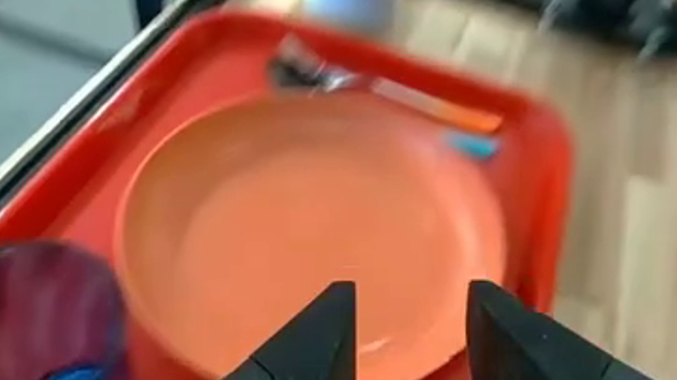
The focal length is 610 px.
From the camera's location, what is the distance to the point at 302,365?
71 mm

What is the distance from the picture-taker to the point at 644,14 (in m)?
0.620

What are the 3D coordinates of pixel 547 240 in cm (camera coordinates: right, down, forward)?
(15.1, 3.7, 43.0)

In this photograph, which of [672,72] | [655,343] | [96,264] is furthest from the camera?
[672,72]

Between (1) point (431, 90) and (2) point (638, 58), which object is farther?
(2) point (638, 58)

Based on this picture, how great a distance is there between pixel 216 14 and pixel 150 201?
0.227 metres

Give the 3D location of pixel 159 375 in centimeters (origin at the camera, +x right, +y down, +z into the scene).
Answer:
(-10.5, 10.9, 35.8)

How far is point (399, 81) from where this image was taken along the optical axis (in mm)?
550

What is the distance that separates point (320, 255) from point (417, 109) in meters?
0.182

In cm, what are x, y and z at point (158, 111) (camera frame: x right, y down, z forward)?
(-14.7, -6.4, 50.4)

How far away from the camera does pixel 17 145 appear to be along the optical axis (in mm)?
1630

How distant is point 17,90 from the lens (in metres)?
1.784

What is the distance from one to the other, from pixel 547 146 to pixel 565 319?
162 millimetres

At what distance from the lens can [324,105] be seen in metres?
0.480

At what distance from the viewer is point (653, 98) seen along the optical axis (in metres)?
0.579

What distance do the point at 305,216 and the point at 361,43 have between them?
194 mm

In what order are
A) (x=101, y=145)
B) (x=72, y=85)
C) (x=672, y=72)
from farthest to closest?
(x=72, y=85) > (x=672, y=72) > (x=101, y=145)

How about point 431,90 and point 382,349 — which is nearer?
point 382,349

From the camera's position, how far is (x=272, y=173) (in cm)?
46.1

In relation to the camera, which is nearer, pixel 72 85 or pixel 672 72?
pixel 672 72

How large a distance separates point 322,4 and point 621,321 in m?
0.386

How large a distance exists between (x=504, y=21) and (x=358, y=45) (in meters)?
0.191

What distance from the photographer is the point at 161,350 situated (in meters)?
0.368
